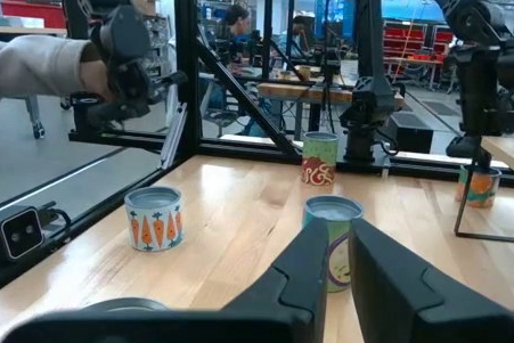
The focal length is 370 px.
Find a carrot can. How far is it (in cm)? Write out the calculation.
Pixel: (153, 206)
Endpoints: (152, 187), (155, 250)
Apparent span = √((155 - 152)² + (250 - 187)²) = 63 px
Actual span ≈ 7.9 cm
Depth = focal length · actual span / apparent span = 370 · 7.9 / 63 = 46.4 cm
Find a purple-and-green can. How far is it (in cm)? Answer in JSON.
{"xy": [337, 209], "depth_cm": 38.9}
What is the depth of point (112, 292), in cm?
36.2
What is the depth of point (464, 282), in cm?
41.9
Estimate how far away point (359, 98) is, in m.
0.709
